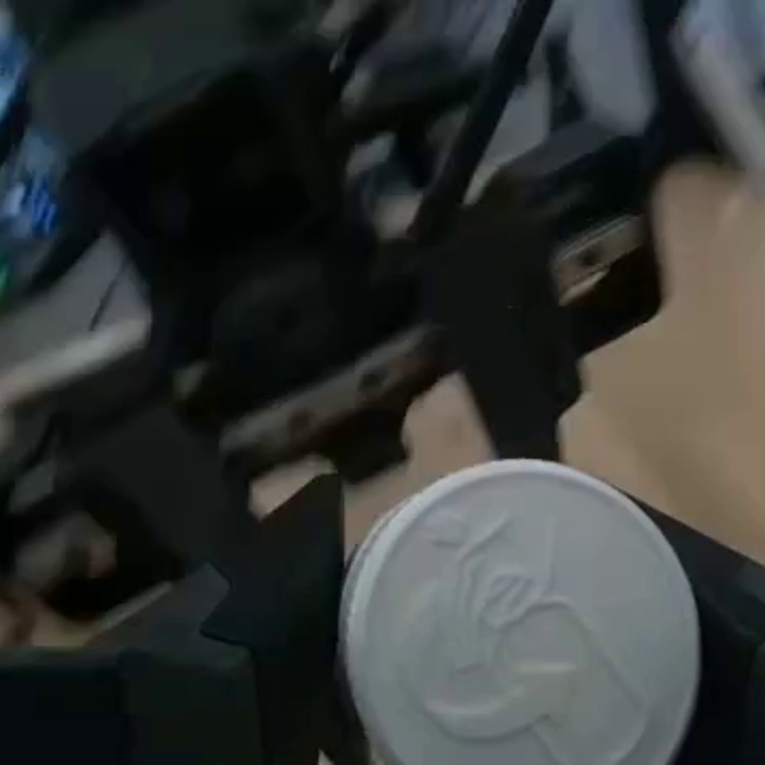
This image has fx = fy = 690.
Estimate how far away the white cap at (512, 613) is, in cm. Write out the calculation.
Real size: about 3.4 cm
Opposite edges: (345, 613), (695, 613)
Apparent size = 695 - 345 = 350 px
Distance from the camera = focal length * real size / apparent size = 690 * 3.4 / 350 = 6.7 cm
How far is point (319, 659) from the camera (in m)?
0.080
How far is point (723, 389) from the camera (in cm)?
32.6
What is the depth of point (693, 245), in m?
0.442
